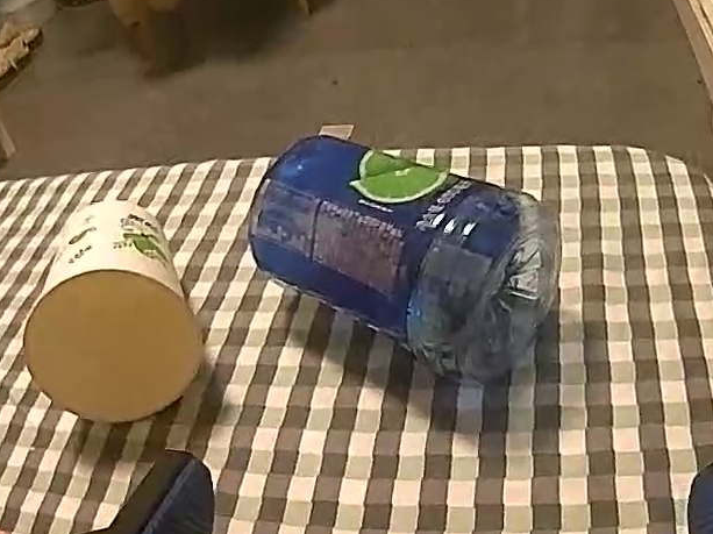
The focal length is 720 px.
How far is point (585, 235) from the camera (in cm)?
32.2
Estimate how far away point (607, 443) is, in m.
0.241
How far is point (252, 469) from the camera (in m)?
0.248
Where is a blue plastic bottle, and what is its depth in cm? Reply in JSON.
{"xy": [437, 258], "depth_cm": 23.2}
